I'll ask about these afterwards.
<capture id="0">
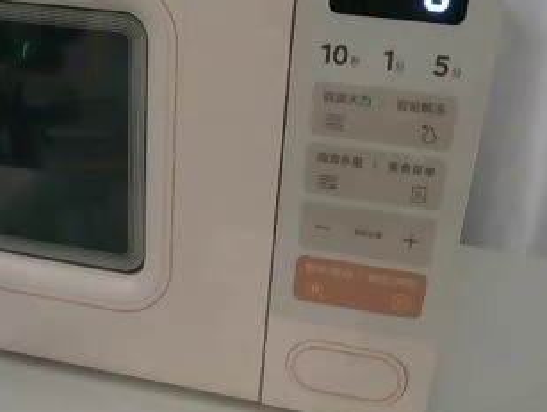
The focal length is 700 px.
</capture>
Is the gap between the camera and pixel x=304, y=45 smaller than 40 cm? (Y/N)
Y
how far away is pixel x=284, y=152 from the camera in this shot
approx. 30.6 cm
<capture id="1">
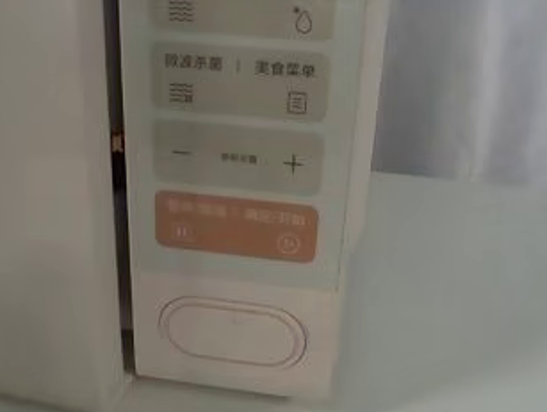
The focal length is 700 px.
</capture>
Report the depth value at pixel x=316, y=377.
approx. 27.6 cm
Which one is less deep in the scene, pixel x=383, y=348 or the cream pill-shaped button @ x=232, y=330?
the cream pill-shaped button @ x=232, y=330
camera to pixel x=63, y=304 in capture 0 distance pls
approx. 36.0 cm
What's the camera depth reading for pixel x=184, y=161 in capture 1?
approx. 24.4 cm
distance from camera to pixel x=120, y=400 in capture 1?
approx. 29.4 cm
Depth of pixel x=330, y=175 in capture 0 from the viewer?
approx. 30.5 cm
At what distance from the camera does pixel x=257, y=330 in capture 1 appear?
approx. 27.0 cm
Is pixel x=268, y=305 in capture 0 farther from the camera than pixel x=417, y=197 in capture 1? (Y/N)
N
